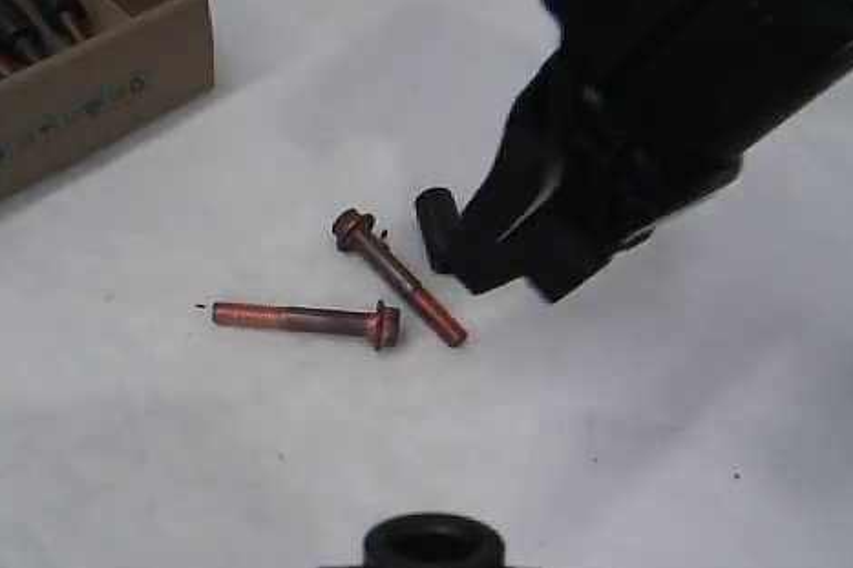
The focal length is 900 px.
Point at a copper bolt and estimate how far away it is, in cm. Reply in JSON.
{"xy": [351, 229], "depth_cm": 37.0}
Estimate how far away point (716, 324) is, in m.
0.391
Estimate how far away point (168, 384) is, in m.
0.344
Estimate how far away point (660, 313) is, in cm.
39.0
